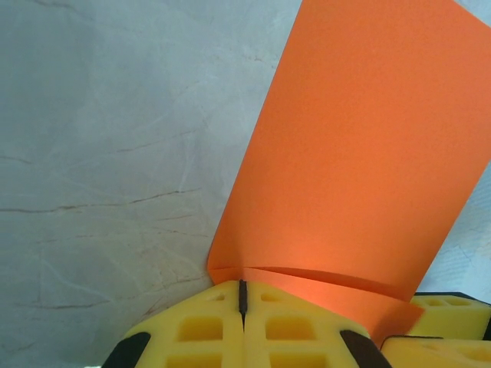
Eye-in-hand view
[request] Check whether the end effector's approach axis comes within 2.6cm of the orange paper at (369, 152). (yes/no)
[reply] no
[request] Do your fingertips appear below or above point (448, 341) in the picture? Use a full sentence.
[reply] In the picture, the fingertips are above point (448, 341).
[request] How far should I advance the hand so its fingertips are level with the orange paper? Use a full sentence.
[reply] The orange paper lies ahead of the gripper tips, along the gripper axis, by 2.7cm.
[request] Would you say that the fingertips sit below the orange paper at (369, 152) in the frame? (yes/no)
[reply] Yes.
